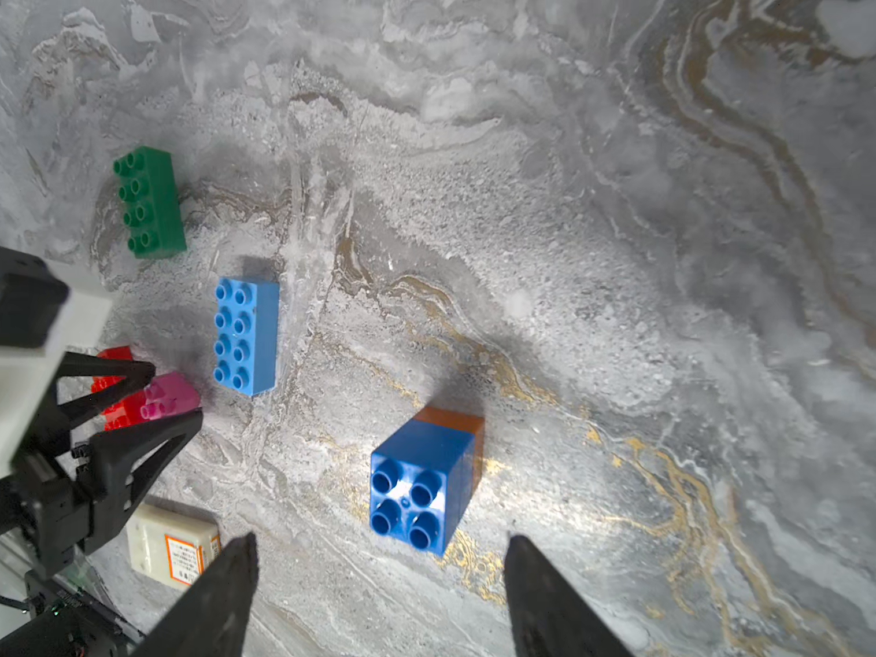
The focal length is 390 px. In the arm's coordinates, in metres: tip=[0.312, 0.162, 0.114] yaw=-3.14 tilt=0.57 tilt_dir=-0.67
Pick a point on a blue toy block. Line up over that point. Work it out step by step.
Blue toy block: pixel (423, 464)
Going straight down, the gripper lands at: (450, 471)
Error right in the picture ≈ -0.010 m
Error up in the picture ≈ 0.002 m
Picture right, in the arm's axes = (cos(yaw), sin(yaw)) = (cos(-3.14), sin(-3.14)) = (-1.000, -0.002)
Picture up, in the arm's axes = (-sin(yaw), cos(yaw)) = (0.002, -1.000)
Move = error right × picture right + error up × picture up = -0.010 × (-1.000, -0.002) + 0.002 × (0.002, -1.000) = (0.010, -0.002) m
Target = tip + move = (0.312, 0.162) + (0.010, -0.002) = (0.322, 0.160) m
Distance to move = √(0.010² + (-0.002)²) = 0.010 m
Lined up already (within 0.02 m)? 0.010 < 0.02, so yes
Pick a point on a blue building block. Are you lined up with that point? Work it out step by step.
Blue building block: pixel (246, 319)
Going straight down, the gripper lands at: (450, 471)
Error right in the picture ≈ -0.134 m
Error up in the picture ≈ 0.045 m
Picture right, in the arm's axes = (cos(yaw), sin(yaw)) = (cos(-3.14), sin(-3.14)) = (-1.000, -0.002)
Picture up, in the arm's axes = (-sin(yaw), cos(yaw)) = (0.002, -1.000)
Move = error right × picture right + error up × picture up = -0.134 × (-1.000, -0.002) + 0.045 × (0.002, -1.000) = (0.134, -0.045) m
Target = tip + move = (0.312, 0.162) + (0.134, -0.045) = (0.446, 0.117) m
Distance to move = √(0.134² + (-0.045)²) = 0.141 m
Lined up (within 0.02 m)? 0.141 ≥ 0.02, so no
